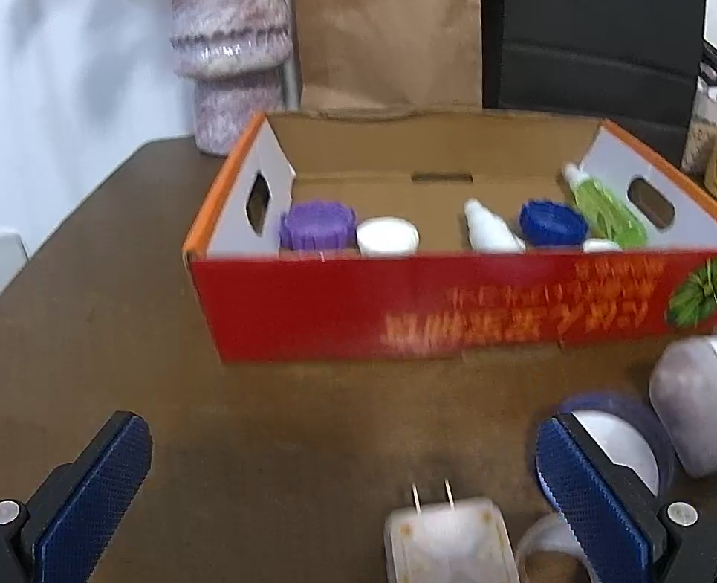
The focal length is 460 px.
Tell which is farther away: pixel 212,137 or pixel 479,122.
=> Pixel 212,137.
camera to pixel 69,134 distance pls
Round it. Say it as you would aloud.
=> Fifty-six centimetres.
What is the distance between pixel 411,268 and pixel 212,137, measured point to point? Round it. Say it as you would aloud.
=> Thirty-six centimetres.
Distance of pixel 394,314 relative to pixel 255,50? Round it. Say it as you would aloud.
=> Thirty-three centimetres.
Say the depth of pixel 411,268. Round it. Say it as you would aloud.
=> Twenty centimetres.
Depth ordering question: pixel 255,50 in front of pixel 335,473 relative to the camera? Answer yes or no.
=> No.
